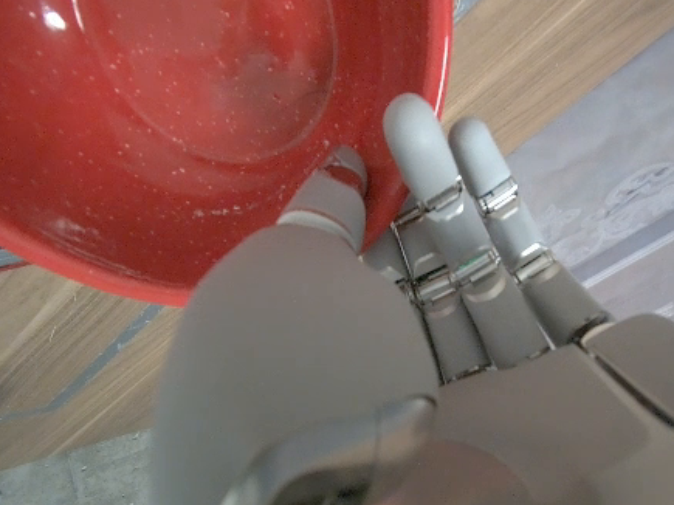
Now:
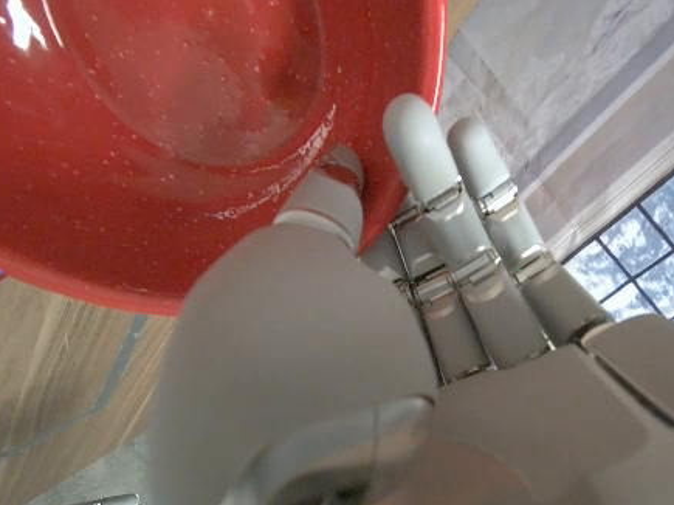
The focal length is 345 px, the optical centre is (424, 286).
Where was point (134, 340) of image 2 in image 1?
[115, 350]
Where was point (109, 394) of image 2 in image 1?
[68, 397]
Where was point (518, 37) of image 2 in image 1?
[542, 186]
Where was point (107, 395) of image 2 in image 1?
[65, 398]
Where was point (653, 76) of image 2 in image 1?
[656, 250]
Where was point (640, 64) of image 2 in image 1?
[646, 237]
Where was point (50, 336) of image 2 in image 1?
[39, 325]
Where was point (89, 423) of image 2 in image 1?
[34, 422]
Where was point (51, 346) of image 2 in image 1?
[36, 334]
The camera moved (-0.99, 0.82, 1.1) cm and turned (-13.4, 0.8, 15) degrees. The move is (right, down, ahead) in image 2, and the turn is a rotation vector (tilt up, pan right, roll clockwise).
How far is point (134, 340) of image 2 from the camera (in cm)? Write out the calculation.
Match in image 1: (115, 350)
Lens distortion: small
Without the rotation = (115, 350) rotated by (13.4, -0.8, -15) degrees = (135, 346)
Shift in y = 346 - 340 = 6 px, too small to triangulate
Estimated depth ~ 40.5 cm
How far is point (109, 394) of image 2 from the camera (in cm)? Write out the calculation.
Match in image 1: (68, 397)
Lens distortion: small, but non-square pixels can throw off triangulation
Estimated depth ~ 45.5 cm
